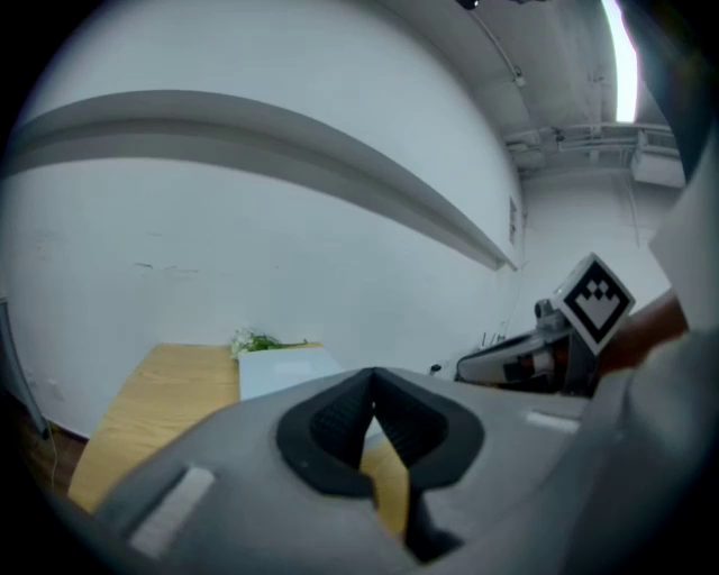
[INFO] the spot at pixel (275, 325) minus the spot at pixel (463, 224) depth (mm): -517
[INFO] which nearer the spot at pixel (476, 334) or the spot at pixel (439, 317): spot at pixel (439, 317)
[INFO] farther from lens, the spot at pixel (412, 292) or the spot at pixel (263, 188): spot at pixel (412, 292)
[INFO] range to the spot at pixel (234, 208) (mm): 481
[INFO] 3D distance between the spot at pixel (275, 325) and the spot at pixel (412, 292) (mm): 777
